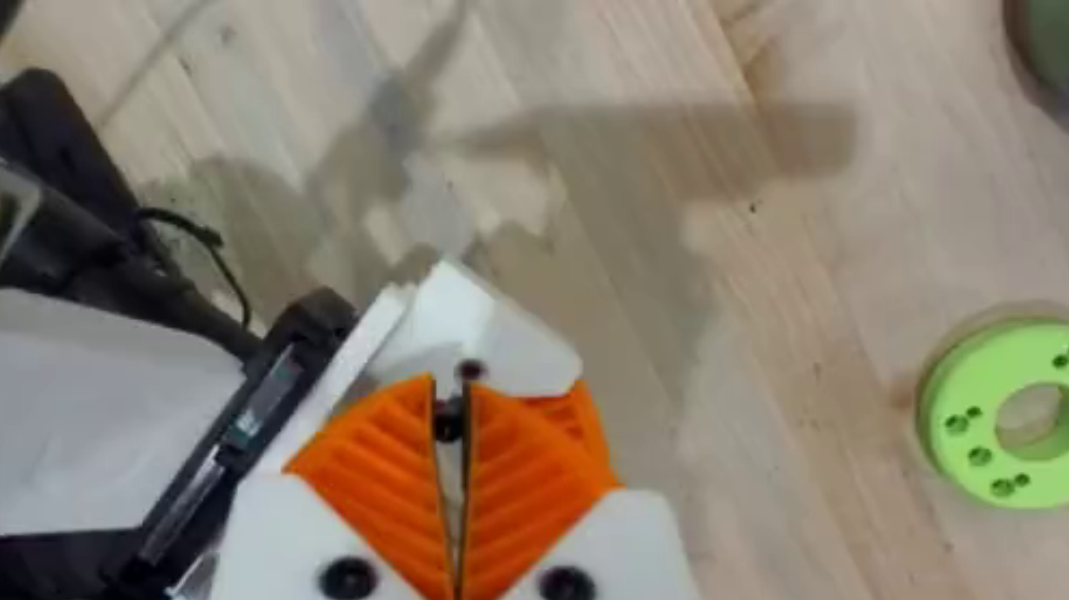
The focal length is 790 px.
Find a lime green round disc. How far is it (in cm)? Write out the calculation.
Pixel: (1037, 473)
Edge pixels: (1022, 322), (1022, 508)
Size in pixels = 508 - 322 = 186 px
Physical size ≈ 8.8 cm
Depth = focal length · physical size / size in pixels = 790 · 8.8 / 186 = 37.4 cm
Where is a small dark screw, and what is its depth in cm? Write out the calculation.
Pixel: (346, 581)
Edge pixels: (320, 580), (376, 580)
Size in pixels = 376 - 320 = 56 px
Physical size ≈ 1.0 cm
Depth = focal length · physical size / size in pixels = 790 · 1.0 / 56 = 14.1 cm
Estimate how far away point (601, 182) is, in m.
0.375
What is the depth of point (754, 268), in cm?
37.5
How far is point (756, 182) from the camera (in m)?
0.365
